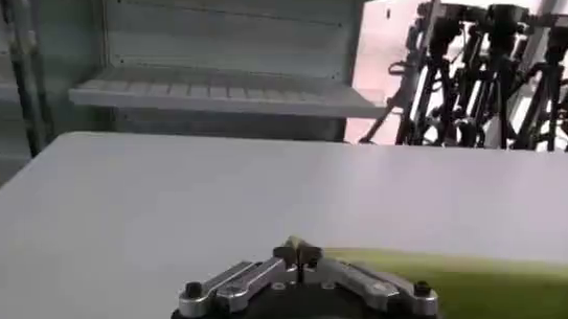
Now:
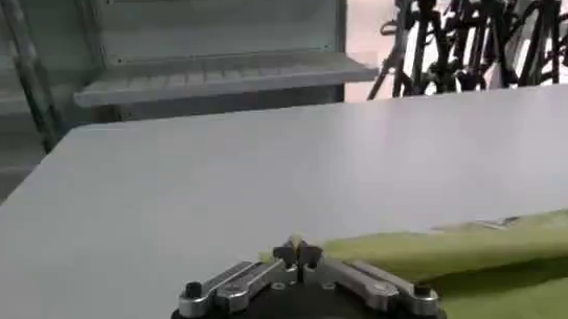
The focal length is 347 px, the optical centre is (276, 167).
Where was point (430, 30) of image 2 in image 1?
[438, 77]
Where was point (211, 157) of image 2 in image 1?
[212, 186]
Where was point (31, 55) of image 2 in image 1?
[30, 43]
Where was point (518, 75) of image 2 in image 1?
[516, 132]
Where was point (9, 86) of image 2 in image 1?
[1, 71]
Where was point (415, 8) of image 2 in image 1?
[428, 54]
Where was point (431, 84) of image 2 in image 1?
[432, 128]
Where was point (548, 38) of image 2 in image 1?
[549, 100]
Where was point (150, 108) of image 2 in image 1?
[146, 113]
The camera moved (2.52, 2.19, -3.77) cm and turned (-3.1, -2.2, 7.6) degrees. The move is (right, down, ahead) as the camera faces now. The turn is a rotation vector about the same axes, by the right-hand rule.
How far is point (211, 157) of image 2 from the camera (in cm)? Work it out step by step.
Match in image 1: (212, 186)
Lens distortion: small
Without the rotation = (212, 186) rotated by (3.1, 2.2, -7.6) degrees = (228, 175)
Parallax in y = 175 − 157 = 18 px
Pixels from centre = 175 − 167 = 8 px
Depth = (focal length × move down − pixels from centre × move ahead) / parallax = (347 × 2.19 − 8 × (-3.77)) / 18 = (759.93 − (-30.16)) / 18 = 790.09 / 18 = 43.9 cm
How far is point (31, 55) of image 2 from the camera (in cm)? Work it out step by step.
Match in image 1: (30, 43)
Lens distortion: small
Without the rotation = (30, 43) rotated by (3.1, 2.2, -7.6) degrees = (30, 58)
Parallax in y = 58 − 55 = 3 px, too small to triangulate
Estimated depth ≈ 80.3 cm
